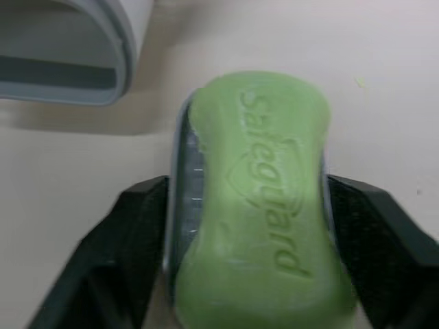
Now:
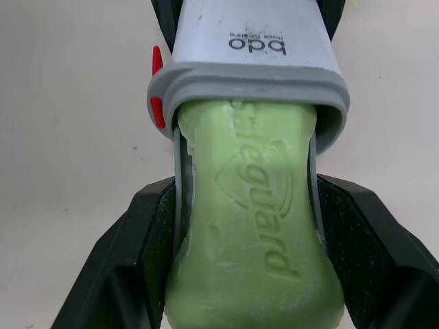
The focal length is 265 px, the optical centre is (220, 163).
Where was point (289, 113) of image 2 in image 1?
moved
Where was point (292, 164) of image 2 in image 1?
moved
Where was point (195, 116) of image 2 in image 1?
moved
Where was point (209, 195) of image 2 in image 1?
moved
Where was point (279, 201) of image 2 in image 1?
moved
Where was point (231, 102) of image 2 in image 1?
moved
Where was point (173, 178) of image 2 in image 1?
on the gripper
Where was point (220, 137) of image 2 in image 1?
moved
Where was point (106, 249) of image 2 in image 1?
on the gripper
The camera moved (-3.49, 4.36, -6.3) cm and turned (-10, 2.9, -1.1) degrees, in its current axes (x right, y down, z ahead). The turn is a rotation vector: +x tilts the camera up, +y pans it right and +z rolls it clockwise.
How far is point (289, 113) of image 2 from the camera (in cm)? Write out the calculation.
Same point in image 1: it moved, so can't triangulate
Depth ≈ 8.3 cm
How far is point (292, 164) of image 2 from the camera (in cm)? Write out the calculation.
Same point in image 1: it moved, so can't triangulate
Depth ≈ 7.8 cm
